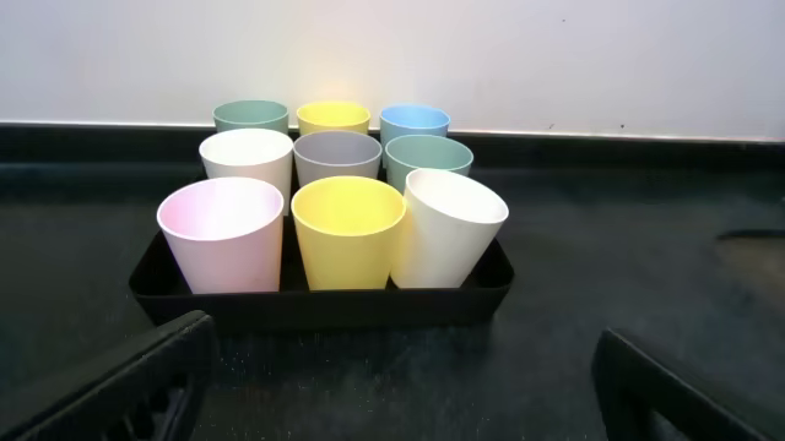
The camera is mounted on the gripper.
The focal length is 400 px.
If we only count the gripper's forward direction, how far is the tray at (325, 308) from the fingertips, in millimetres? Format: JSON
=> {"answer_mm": 138}
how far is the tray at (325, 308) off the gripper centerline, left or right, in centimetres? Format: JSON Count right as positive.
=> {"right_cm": -4.8}
